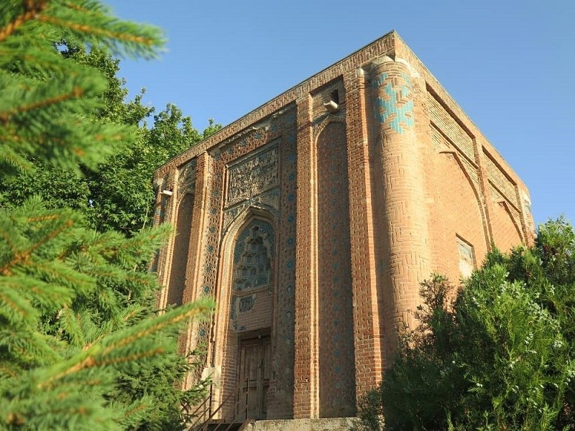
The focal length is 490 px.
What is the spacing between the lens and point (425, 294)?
6.00 metres

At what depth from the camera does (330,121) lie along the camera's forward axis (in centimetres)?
1039

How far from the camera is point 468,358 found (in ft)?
14.9

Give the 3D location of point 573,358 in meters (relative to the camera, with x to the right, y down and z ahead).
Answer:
(2.49, 1.24, 4.29)

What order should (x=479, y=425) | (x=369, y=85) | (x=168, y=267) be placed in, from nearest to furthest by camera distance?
1. (x=479, y=425)
2. (x=369, y=85)
3. (x=168, y=267)

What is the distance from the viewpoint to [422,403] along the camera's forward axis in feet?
15.3

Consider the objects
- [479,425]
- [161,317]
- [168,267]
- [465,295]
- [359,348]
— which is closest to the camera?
[161,317]

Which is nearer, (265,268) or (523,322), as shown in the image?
(523,322)

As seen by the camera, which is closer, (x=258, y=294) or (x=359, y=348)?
(x=359, y=348)

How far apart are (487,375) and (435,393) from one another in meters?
0.58

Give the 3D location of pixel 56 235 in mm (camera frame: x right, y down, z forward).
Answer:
(-838, 74, 1782)

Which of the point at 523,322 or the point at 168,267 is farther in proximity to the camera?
the point at 168,267

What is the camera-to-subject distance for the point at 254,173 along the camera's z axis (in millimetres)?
11945

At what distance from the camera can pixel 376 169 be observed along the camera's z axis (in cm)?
899

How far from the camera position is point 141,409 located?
2117 millimetres

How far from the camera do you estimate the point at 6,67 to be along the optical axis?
2.27 meters

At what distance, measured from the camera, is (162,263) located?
1365 centimetres

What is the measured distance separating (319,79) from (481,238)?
5237mm

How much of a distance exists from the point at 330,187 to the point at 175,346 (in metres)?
8.42

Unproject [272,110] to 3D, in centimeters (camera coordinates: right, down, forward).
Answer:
(-36, -254, 1192)

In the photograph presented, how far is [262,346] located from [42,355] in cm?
911

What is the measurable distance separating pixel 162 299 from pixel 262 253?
3.55 m

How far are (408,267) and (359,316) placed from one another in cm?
113
